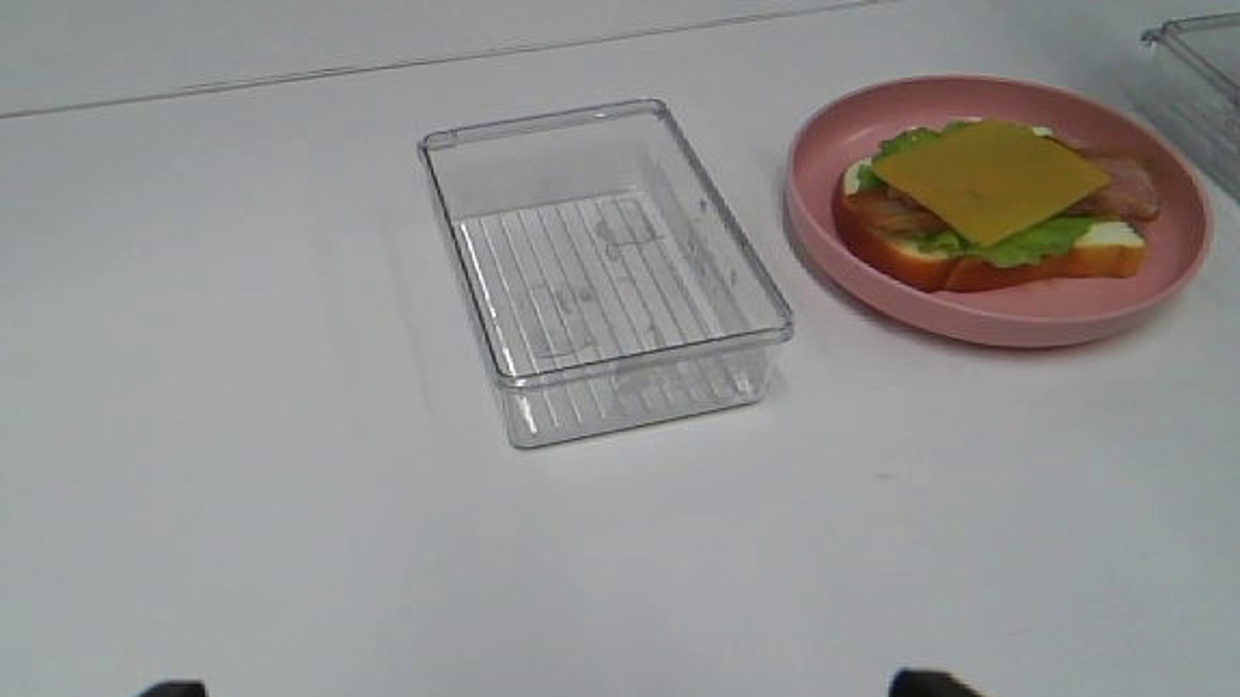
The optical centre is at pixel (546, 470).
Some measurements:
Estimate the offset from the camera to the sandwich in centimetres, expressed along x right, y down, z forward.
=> 21.3, -13.2, 53.3
